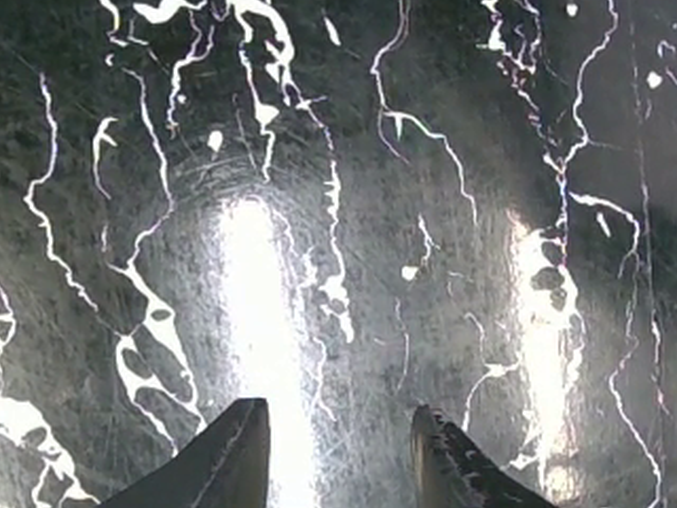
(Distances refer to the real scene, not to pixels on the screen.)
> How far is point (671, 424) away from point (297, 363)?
Estimated: 18.2 centimetres.
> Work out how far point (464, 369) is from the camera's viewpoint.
I'd estimate 33.7 centimetres.
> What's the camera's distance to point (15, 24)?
The camera is 27.8 centimetres from point (15, 24).
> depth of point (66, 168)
Point (66, 168) sits about 28.6 centimetres away.
